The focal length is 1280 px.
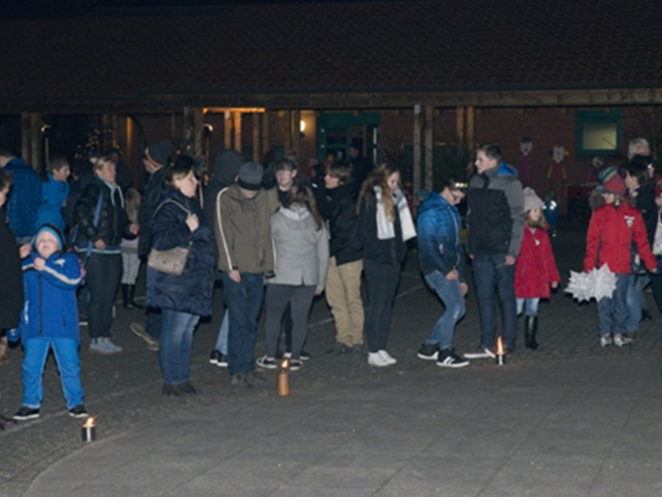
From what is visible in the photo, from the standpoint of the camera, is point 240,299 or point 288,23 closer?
point 240,299

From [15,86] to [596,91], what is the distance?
14.3 meters

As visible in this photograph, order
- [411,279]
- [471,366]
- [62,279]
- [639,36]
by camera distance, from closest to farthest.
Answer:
[62,279] → [471,366] → [411,279] → [639,36]

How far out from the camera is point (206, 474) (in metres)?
7.90

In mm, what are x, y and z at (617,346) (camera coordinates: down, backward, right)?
(981, -12839, 2881)

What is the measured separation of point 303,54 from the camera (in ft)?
101

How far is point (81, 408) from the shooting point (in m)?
9.66

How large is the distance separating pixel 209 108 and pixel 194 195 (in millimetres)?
19842

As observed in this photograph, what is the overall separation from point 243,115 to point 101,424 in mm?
28320

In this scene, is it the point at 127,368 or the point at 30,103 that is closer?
the point at 127,368

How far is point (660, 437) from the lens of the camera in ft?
29.0

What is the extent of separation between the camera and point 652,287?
1423 centimetres

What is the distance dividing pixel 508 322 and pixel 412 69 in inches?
669

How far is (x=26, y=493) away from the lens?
7.59 meters

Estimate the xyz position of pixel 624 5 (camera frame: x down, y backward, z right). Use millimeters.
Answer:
(-6046, -31852, 7319)

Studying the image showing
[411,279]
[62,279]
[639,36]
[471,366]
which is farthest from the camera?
[639,36]

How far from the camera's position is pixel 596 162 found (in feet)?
72.2

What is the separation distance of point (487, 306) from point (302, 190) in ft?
7.27

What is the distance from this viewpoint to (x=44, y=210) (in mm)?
12927

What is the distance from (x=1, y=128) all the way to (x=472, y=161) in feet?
48.4

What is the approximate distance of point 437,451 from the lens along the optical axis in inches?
333

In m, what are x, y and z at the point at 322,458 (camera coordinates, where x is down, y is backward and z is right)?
(1.36, -8.27, -0.06)

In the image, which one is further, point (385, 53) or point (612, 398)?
point (385, 53)
